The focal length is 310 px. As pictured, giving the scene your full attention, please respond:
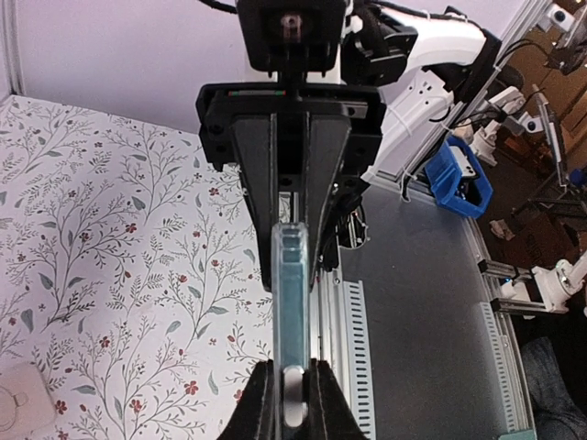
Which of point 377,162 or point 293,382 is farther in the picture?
point 377,162

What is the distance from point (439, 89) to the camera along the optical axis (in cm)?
38.6

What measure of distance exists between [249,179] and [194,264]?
340mm

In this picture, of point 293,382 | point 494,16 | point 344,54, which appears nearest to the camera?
point 293,382

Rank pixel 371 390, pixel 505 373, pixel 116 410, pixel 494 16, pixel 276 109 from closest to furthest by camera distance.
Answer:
pixel 276 109
pixel 116 410
pixel 371 390
pixel 494 16
pixel 505 373

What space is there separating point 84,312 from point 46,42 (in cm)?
58.4

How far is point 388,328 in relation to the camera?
19.09 inches

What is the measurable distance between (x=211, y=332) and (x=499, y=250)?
8.863 ft

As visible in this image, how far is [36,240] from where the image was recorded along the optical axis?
355 mm

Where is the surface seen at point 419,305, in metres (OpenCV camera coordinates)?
(0.243, 0.170, 0.540)

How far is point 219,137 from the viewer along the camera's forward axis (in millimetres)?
161

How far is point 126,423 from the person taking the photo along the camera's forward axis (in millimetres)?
272

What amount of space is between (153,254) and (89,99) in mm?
439

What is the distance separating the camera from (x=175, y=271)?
0.42m

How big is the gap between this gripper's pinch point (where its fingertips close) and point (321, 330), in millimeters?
372

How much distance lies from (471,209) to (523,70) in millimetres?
3330

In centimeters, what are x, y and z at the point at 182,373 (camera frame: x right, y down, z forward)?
(-13.4, 19.5, 33.7)

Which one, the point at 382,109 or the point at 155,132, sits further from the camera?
the point at 155,132

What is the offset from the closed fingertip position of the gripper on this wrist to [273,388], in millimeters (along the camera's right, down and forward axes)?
(-5, -6, -19)

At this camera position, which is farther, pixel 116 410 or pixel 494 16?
pixel 494 16

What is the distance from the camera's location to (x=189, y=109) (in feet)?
2.01

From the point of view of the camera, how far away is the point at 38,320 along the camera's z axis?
0.972 feet

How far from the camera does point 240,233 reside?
0.51m

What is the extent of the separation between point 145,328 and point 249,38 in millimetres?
372

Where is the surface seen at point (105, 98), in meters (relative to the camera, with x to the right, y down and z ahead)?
(-0.413, -0.260, 0.579)

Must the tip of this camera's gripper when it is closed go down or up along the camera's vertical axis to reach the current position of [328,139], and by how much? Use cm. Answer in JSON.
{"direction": "up", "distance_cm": 8.6}

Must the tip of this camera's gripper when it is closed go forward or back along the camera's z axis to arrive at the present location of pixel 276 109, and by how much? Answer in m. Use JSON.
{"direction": "forward", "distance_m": 0.051}
